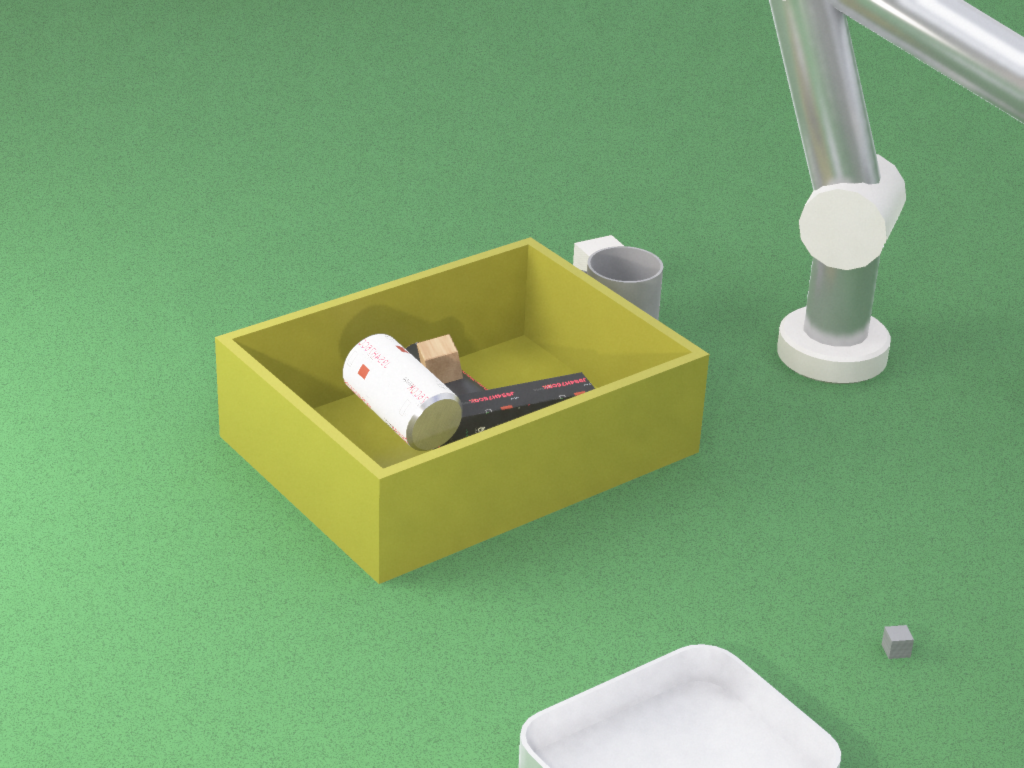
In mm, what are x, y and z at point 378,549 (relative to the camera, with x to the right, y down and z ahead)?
(-124, 154, 1811)

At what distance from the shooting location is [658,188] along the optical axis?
100.97 inches

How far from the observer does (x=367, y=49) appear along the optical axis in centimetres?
292.5

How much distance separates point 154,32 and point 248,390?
1.18 metres

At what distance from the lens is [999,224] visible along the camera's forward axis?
251.4 cm

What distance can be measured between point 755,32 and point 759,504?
1.28m

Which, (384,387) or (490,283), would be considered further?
(490,283)

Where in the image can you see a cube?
(441, 358)

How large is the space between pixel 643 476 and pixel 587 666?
0.31 metres

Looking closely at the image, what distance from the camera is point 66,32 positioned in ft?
9.63

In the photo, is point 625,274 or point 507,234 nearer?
point 625,274

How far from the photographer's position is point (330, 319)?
2.04 metres

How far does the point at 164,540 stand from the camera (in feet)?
6.16

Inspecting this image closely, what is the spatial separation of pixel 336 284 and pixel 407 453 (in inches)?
14.55

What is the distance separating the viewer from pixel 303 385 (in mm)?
2054

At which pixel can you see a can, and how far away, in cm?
[402, 392], 187.6 cm

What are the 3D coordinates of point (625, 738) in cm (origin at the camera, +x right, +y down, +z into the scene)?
(9.7, 30.2, 166.0)

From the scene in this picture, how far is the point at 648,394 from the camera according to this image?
194.7 cm

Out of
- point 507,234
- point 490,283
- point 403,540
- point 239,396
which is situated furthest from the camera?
point 507,234
